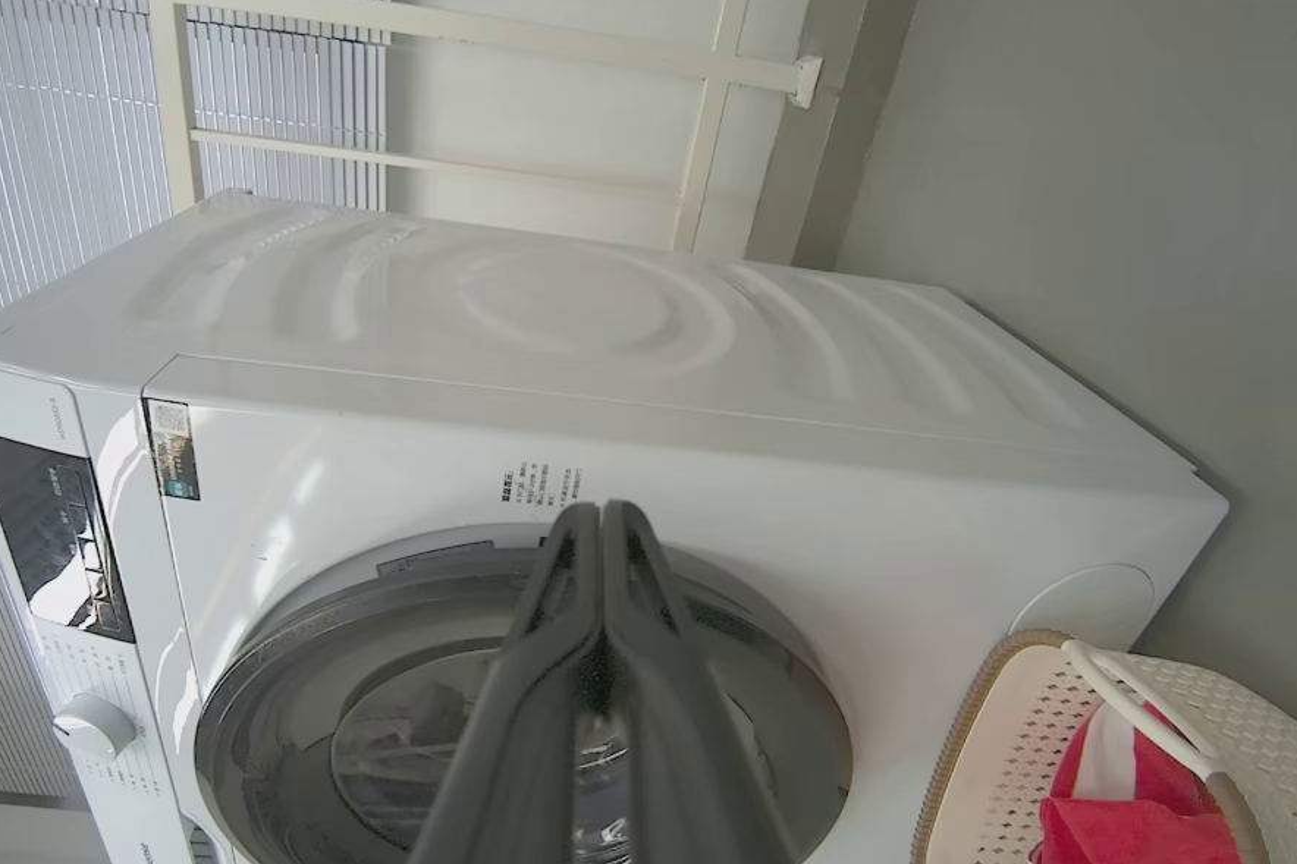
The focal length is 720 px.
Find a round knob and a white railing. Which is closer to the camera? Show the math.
Round knob: pixel (93, 728), depth ≈ 51.6 cm
White railing: pixel (713, 65), depth ≈ 111.6 cm
Depths: 51.6 < 111.6
Closer to the camera: round knob
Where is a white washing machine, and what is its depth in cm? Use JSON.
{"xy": [295, 412], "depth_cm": 40.1}
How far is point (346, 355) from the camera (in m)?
0.460
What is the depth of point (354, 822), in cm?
58.1
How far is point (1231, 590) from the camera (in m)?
0.467
